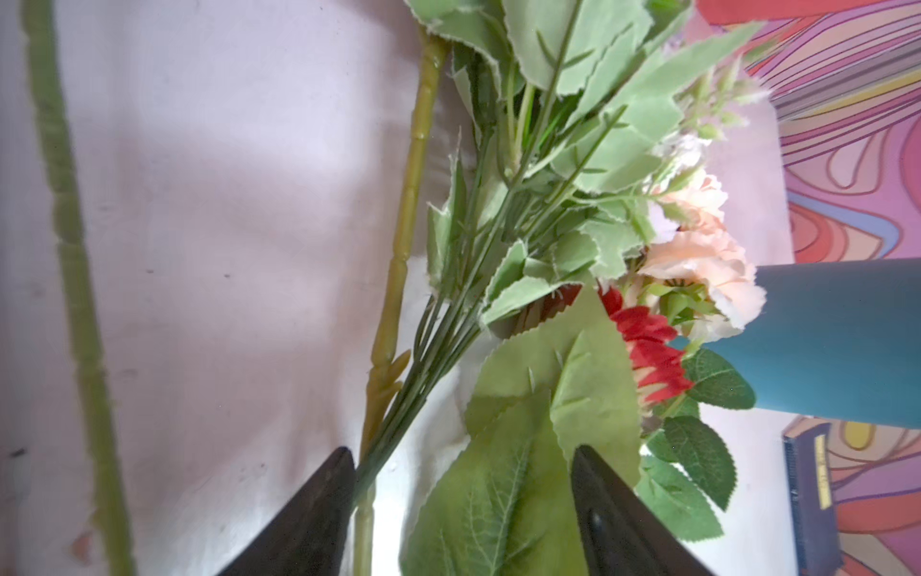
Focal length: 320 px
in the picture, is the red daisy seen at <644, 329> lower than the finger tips no
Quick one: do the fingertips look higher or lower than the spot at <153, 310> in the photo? lower
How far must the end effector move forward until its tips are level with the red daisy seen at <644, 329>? 3.4 centimeters
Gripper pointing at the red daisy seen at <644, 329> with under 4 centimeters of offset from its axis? no
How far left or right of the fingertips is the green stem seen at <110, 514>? left: 9.4 centimeters
